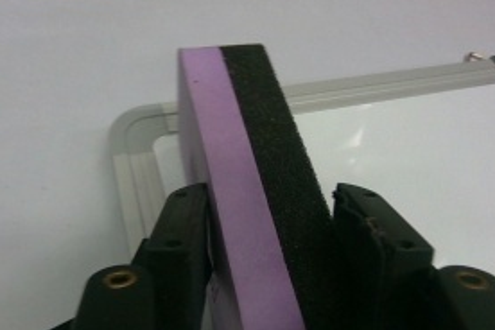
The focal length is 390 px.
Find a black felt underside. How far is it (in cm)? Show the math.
Location: (318, 268)
Opposite edges: (275, 224), (327, 209)
Apparent size = sqrt((327 - 275)^2 + (224 - 209)^2) = 54 px
True size: about 1.2 cm
Distance = focal length * true size / apparent size = 390 * 1.2 / 54 = 8.7 cm
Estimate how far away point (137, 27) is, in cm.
21.7
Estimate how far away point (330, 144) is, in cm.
17.3
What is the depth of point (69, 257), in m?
0.145
